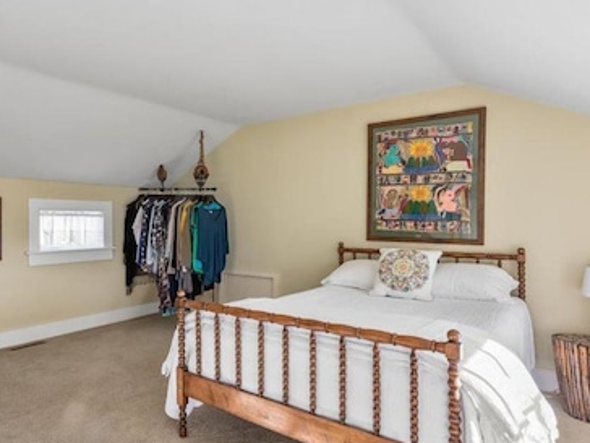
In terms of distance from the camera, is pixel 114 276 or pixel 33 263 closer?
pixel 33 263

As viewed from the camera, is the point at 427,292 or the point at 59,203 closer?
the point at 427,292

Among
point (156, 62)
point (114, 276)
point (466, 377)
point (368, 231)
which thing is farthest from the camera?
point (114, 276)

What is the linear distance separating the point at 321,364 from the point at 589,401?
193 cm

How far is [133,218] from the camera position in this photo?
17.1 ft

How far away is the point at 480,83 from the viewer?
3744mm

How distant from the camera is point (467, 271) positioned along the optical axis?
11.7ft

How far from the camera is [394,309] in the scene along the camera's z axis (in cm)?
320

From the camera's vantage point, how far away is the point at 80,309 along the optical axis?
190 inches

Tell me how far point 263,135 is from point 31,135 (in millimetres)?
2361

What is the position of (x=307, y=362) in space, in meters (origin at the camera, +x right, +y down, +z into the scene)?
(0.05, 0.66, 2.16)

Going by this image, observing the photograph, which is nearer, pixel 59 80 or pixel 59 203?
pixel 59 80

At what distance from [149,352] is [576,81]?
3.71m

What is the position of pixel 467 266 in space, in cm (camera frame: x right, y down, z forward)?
(125, 34, 363)

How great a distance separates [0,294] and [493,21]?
4.49 m

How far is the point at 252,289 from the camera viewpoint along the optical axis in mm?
5095

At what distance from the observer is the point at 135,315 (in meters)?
5.45

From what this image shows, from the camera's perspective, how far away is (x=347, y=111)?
4484 mm

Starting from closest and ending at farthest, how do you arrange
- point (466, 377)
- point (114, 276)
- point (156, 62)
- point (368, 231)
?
point (466, 377) → point (156, 62) → point (368, 231) → point (114, 276)

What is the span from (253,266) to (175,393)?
2609 millimetres

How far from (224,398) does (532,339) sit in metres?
2.37

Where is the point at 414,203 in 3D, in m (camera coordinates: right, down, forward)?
(0.99, -0.15, 4.11)

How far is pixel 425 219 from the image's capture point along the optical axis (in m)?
4.07
